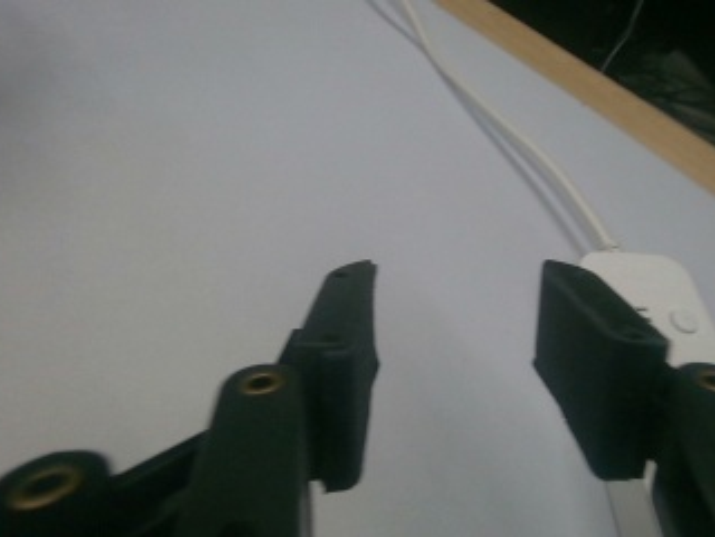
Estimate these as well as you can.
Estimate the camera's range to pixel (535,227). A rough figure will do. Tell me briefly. Pixel (535,227) sits 314 mm from the camera.
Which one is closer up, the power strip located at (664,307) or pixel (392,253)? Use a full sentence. Comparing how far the power strip located at (664,307) and pixel (392,253) are from the camera, the nearer is the power strip located at (664,307).
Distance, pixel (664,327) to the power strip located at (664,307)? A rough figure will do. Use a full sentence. Taking depth into account, pixel (664,327) and the power strip located at (664,307) are 13 mm apart.
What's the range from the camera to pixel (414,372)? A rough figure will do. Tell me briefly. From the lens, pixel (414,372) is about 248 mm away.
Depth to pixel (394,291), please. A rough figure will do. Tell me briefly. Pixel (394,291) is at a depth of 277 mm.
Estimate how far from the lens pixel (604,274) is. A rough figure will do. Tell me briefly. The distance from the camera to pixel (604,274) is 252 mm.
